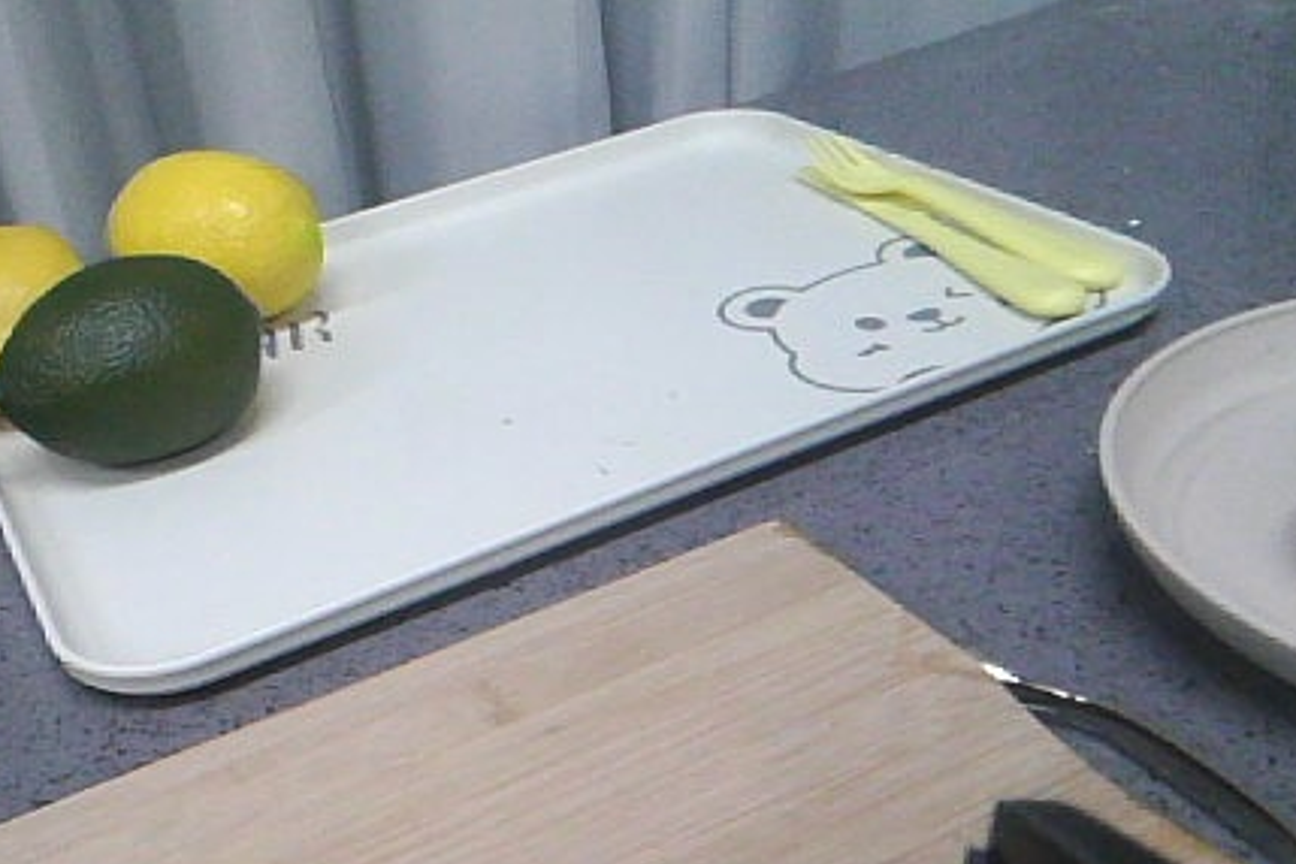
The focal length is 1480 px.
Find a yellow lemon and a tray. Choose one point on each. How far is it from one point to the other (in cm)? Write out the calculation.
Yellow lemon: pixel (228, 209), depth ≈ 52.5 cm
Tray: pixel (551, 345), depth ≈ 51.9 cm
Gap across the image ≈ 12.4 cm
Depth gap = 52.5 - 51.9 = 0.6 cm
Distance = √(gap across the image² + depth gap²) = √(12.4² + 0.6²) = 12.4 cm
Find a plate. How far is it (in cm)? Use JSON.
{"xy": [1215, 436], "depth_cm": 41.0}
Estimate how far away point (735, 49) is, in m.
0.72
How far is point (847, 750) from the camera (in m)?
0.32
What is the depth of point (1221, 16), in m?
0.73
